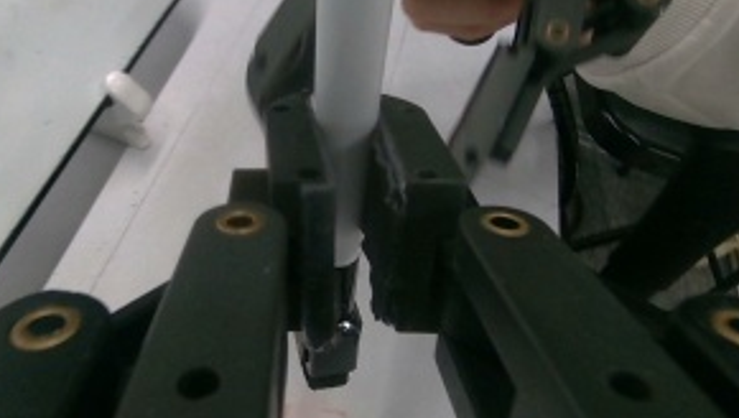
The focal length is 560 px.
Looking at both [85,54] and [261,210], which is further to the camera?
[85,54]

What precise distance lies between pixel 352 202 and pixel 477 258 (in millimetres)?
39

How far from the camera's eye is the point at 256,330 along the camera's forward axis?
6.0cm

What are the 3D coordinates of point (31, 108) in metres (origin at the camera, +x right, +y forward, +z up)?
(-0.125, 0.191, 0.037)

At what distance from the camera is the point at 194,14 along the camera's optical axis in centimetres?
31.3

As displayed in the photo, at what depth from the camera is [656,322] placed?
8.6 cm

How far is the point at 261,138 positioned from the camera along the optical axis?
0.914 ft

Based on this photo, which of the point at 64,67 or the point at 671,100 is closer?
the point at 64,67

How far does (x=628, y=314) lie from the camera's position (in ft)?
0.218

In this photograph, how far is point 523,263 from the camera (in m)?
0.075

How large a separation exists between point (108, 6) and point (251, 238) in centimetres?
20.5

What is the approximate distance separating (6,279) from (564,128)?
317 millimetres

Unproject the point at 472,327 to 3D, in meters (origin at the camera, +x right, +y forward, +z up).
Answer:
(0.015, 0.083, -0.017)

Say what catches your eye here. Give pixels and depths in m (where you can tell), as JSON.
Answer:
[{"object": "marker", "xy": [350, 52], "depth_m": 0.093}, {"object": "table", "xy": [222, 80], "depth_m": 0.292}, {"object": "black cap", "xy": [332, 353]}]

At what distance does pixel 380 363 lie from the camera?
0.234m

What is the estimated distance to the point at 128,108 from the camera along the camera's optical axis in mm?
224

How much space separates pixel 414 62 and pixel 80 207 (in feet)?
0.728

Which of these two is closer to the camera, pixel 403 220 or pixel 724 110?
pixel 403 220
